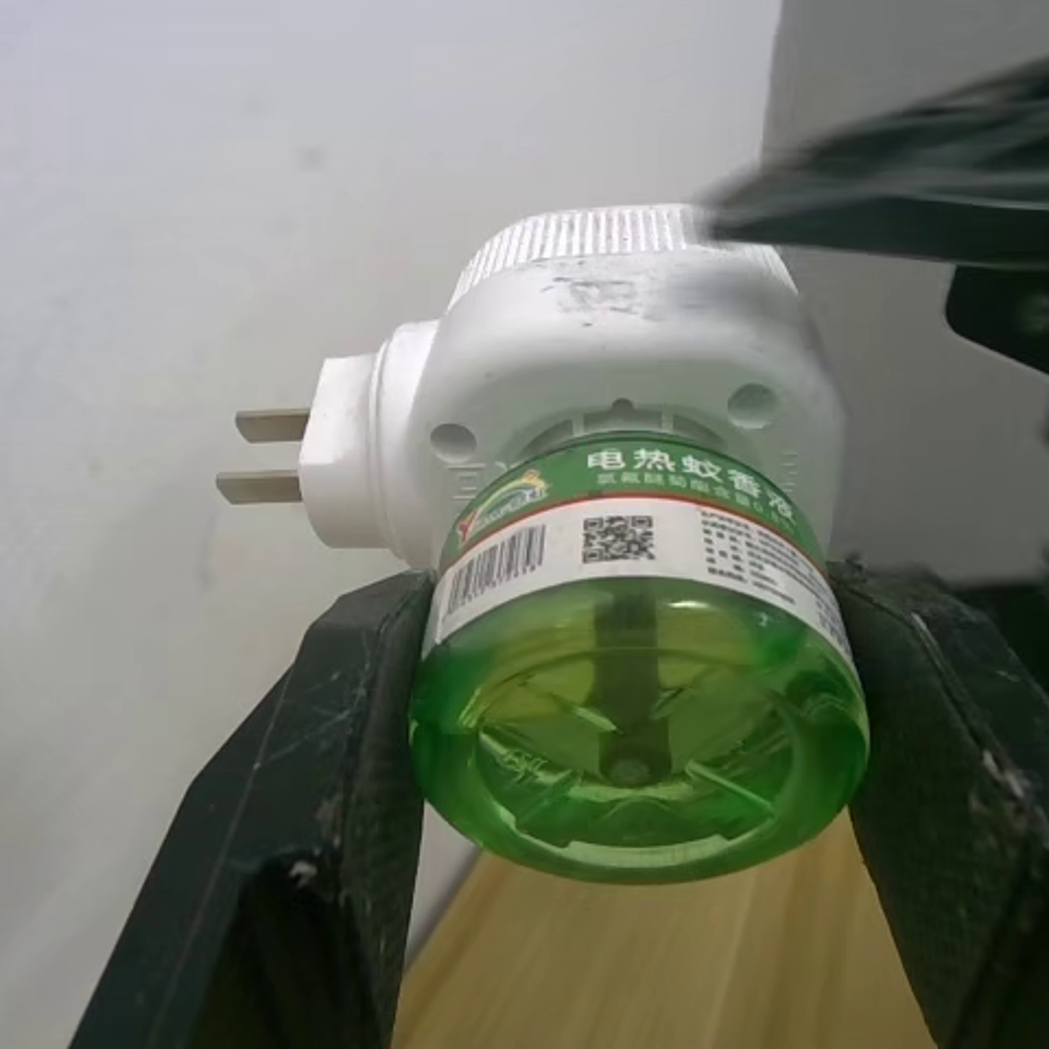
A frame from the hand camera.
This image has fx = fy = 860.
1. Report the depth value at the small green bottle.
Approx. 0.074 meters.
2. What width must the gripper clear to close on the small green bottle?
Approx. 0.037 meters.
